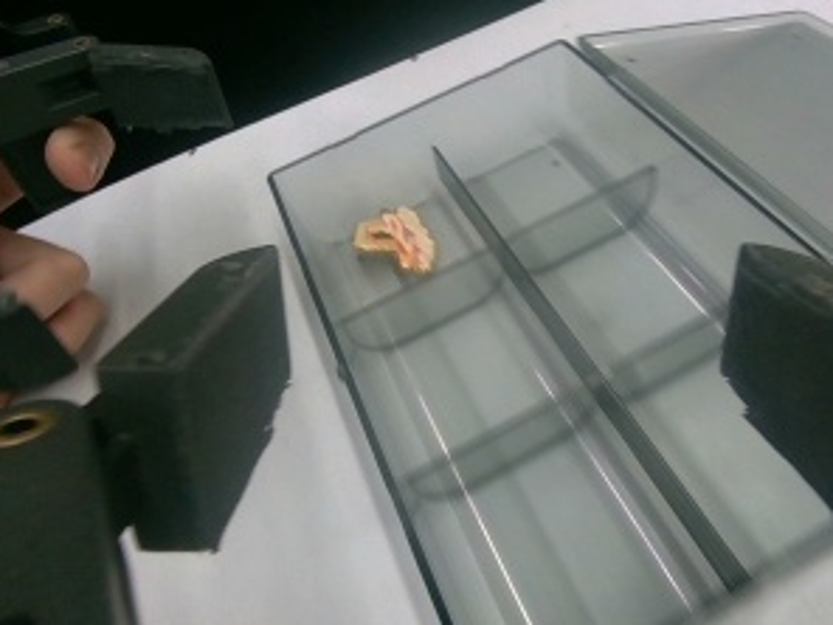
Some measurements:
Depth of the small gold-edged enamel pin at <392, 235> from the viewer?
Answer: The small gold-edged enamel pin at <392, 235> sits about 23.7 cm away.
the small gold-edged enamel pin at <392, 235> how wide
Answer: 2.9 cm or so.
